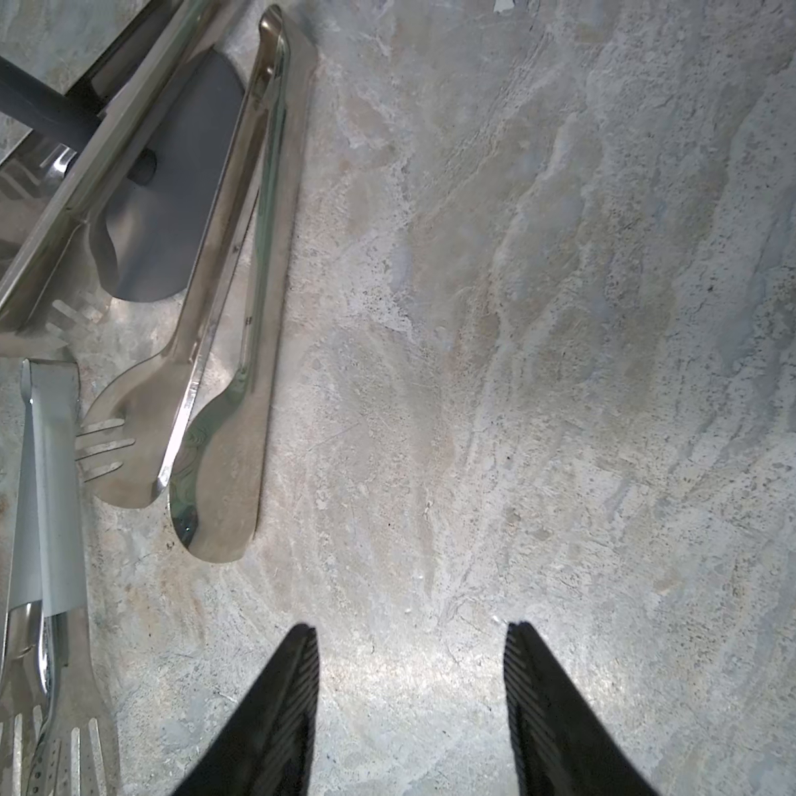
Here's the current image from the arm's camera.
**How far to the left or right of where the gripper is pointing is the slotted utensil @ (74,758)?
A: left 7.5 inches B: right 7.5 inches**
A

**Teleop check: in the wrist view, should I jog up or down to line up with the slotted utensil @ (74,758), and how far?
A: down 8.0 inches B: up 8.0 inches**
A

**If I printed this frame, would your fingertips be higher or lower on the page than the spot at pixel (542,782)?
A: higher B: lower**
A

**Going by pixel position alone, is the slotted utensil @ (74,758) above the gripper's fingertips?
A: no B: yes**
A

